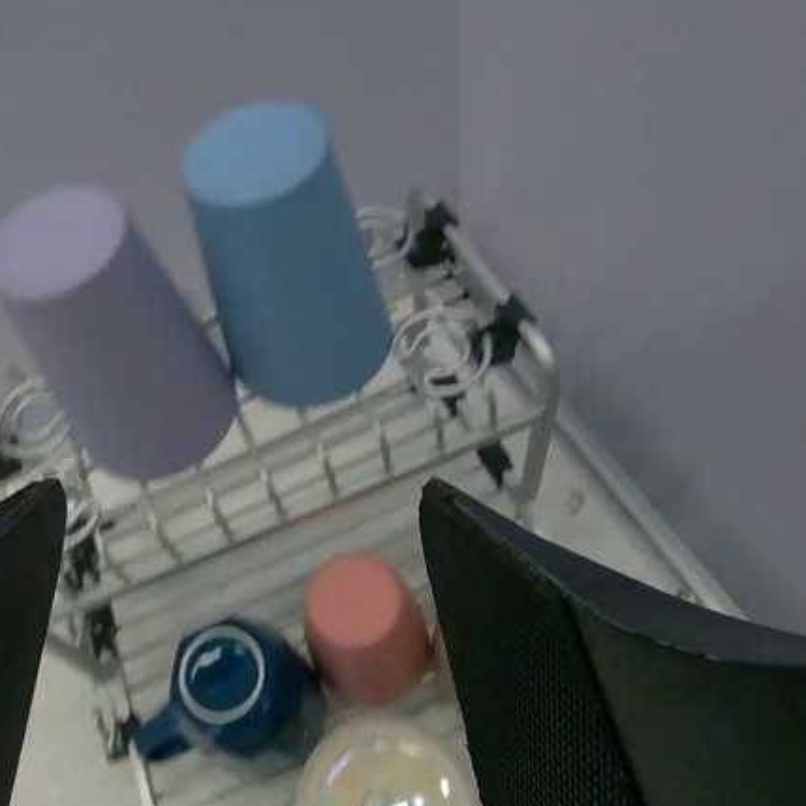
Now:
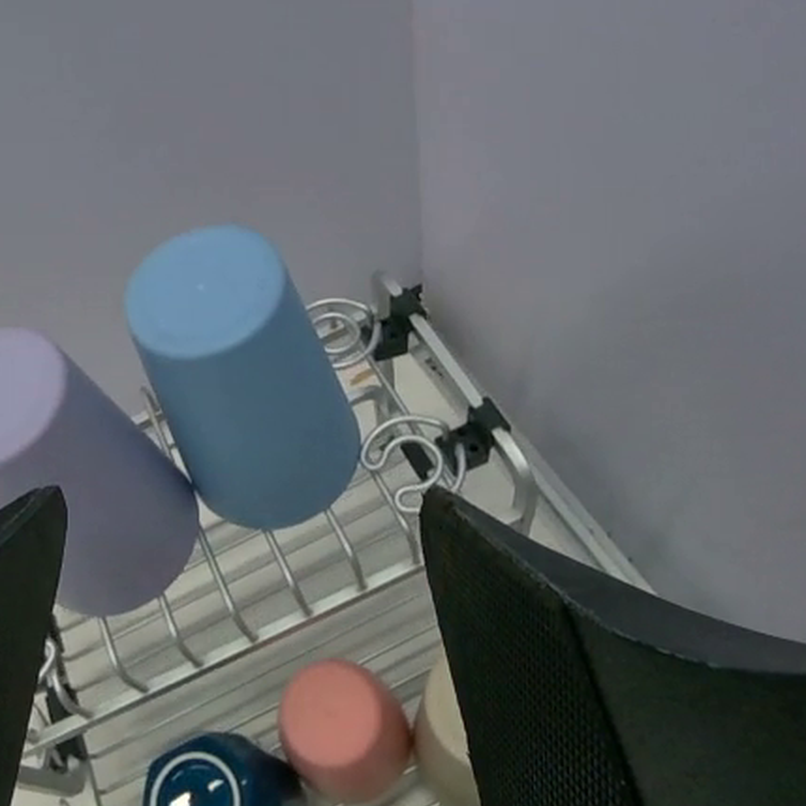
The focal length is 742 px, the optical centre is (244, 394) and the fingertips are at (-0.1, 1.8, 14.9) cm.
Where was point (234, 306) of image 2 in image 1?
[280, 163]
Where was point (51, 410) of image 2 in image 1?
[111, 251]
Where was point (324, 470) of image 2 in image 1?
[355, 350]
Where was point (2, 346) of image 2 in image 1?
[68, 201]
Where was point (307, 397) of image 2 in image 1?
[342, 265]
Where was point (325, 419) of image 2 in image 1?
[358, 296]
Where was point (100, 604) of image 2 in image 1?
[137, 469]
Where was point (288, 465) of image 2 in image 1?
[323, 335]
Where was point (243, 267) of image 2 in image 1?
[291, 133]
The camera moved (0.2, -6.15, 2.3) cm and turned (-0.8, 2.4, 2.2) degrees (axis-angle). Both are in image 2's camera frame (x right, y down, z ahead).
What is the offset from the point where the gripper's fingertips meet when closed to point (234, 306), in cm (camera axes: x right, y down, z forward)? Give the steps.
Same point in image 1: (280, 163)
Lens distortion: small
Corrected for the turn = (280, 163) rotated by (0.8, -2.4, -2.2) degrees = (240, 151)
Parallax in y = 151 - 306 = -155 px
Pixels from centre = 151 - 394 = -243 px
Depth = (focal length * move down - pixels from centre * move ahead) / parallax = (742 * (-6.15) - (-243) * 2.3) / (-155) = (-4563.3 - (-558.9)) / (-155) = -4004.4 / (-155) = 25.8 cm
Right of the camera = (x - centre x) * depth / focal length = (234 - 244) * 25.8 / 742 = -0.3 cm
Down from the camera = (y - centre y) * depth / focal length = (306 - 394) * 25.8 / 742 = -3.1 cm
From the fingertips = (right, down, depth) - fingertips = (-0.3, -3.1, 25.8) - (-0.1, 1.8, 14.9) = (-0.2, -4.9, 10.9) cm
Is that point where the fingertips would close? no
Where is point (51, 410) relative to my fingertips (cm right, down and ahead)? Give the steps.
Same point in image 1: (111, 251)
Lens distortion: small
Corrected for the turn = (111, 251) rotated by (0.8, -2.4, -2.2) degrees = (73, 245)
Parallax in y = 245 - 410 = -165 px
Pixels from centre = 245 - 394 = -149 px
Depth = (focal length * move down - pixels from centre * move ahead) / parallax = (742 * (-6.15) - (-149) * 2.3) / (-165) = (-4563.3 - (-342.7)) / (-165) = -4220.6 / (-165) = 25.6 cm
Right of the camera = (x - centre x) * depth / focal length = (51 - 244) * 25.6 / 742 = -6.7 cm
Down from the camera = (y - centre y) * depth / focal length = (410 - 394) * 25.6 / 742 = 0.6 cm
From the fingertips = (right, down, depth) - fingertips = (-6.7, 0.6, 25.6) - (-0.1, 1.8, 14.9) = (-6.6, -1.2, 10.7) cm
Is that point where the fingertips would close? no
